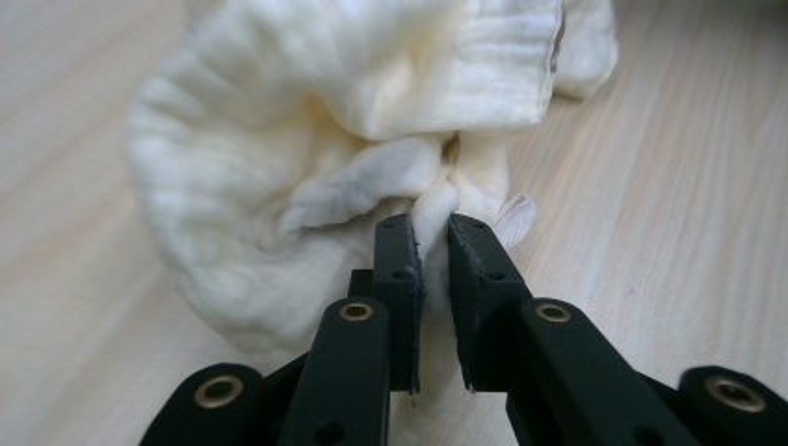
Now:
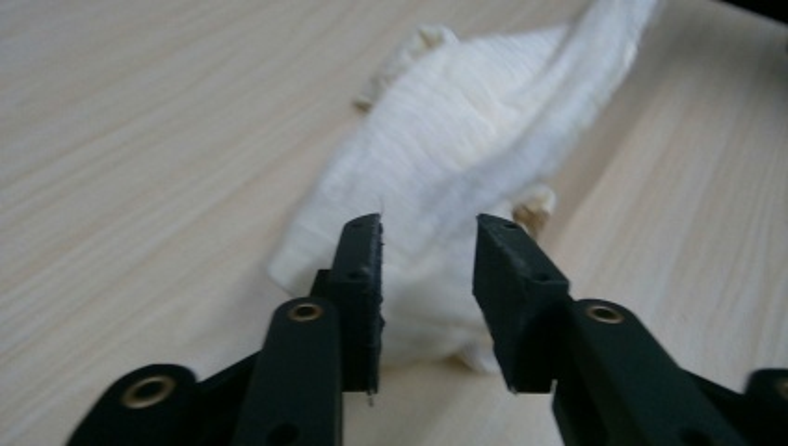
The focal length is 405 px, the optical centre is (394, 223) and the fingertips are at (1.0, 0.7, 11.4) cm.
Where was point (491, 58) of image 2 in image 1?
out of view
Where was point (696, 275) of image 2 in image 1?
[644, 230]
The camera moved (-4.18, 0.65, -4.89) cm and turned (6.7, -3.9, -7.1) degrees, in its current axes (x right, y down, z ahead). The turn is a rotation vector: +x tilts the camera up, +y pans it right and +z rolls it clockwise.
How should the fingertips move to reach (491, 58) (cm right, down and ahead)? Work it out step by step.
In image 1: out of view, so can't triangulate
Depth by eye ≈ 18.5 cm
Right of the camera = (x - centre x) × depth / focal length = (491 - 394) × 18.5 / 405 = 4.4 cm
Down from the camera = (y - centre y) × depth / focal length = (58 - 223) × 18.5 / 405 = -7.5 cm
Offset = (right, down, depth) - fingertips = (4.4, -7.5, 18.5) - (1.0, 0.7, 11.4) = (3.4, -8.2, 7.1) cm
Between the fingers? no
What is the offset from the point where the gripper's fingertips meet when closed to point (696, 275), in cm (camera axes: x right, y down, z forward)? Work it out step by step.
In image 1: (644, 230)
Lens distortion: small
Without the rotation = (644, 230) rotated by (-6.7, 3.9, 7.1) degrees = (682, 314)
Disparity in y = 314 - 275 = 39 px
Pixels from centre = 314 - 223 = 91 px
Depth = (focal length × move down - pixels from centre × move ahead) / disparity = (405 × 0.65 - 91 × (-4.89)) / 39 = (263.25 - (-444.99)) / 39 = 708.24 / 39 = 18.2 cm
Right of the camera = (x - centre x) × depth / focal length = (696 - 394) × 18.2 / 405 = 13.6 cm
Down from the camera = (y - centre y) × depth / focal length = (275 - 223) × 18.2 / 405 = 2.3 cm
Offset = (right, down, depth) - fingertips = (13.6, 2.3, 18.2) - (1.0, 0.7, 11.4) = (12.6, 1.6, 6.8) cm
Between the fingers? no
